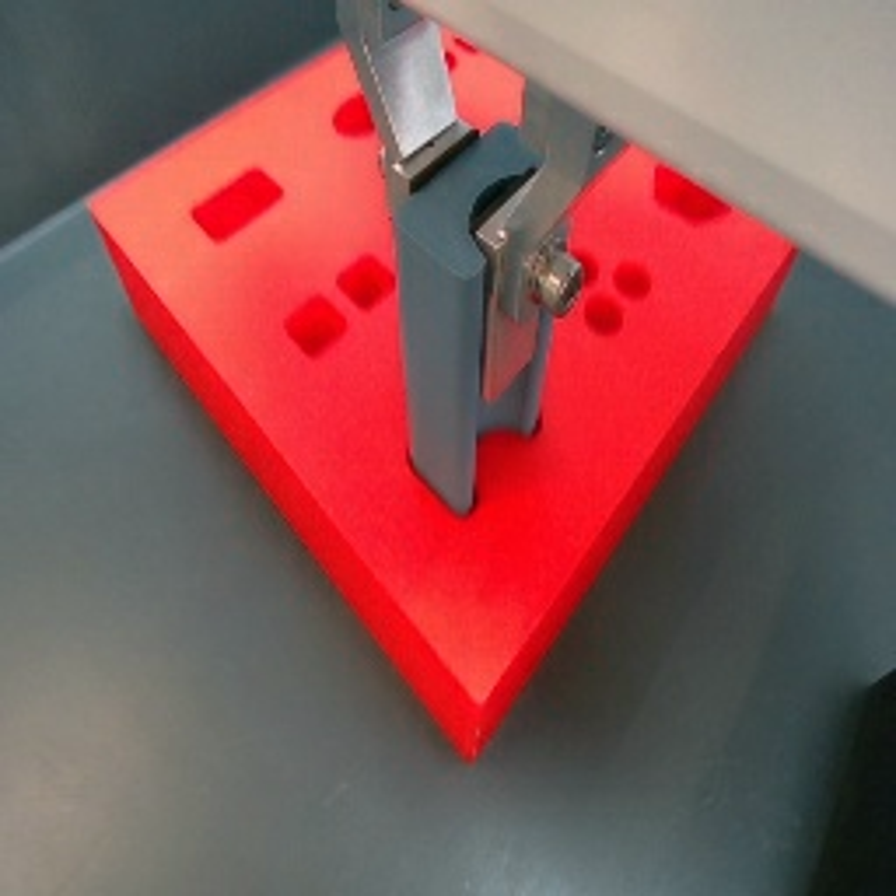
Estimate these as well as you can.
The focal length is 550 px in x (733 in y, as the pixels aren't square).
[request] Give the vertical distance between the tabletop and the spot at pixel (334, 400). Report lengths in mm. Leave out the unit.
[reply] 49
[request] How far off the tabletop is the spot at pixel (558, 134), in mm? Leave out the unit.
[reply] 134
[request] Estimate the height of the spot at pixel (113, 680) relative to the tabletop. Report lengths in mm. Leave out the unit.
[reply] 0
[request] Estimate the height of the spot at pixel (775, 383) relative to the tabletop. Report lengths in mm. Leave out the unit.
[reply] 0
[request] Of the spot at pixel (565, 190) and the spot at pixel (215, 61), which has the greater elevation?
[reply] spot at pixel (565, 190)
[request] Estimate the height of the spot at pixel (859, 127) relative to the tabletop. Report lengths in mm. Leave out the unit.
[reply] 158
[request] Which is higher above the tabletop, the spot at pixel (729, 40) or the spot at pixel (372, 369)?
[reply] spot at pixel (729, 40)
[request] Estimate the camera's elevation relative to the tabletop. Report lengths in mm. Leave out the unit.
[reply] 187
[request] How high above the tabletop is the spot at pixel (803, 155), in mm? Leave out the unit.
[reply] 155
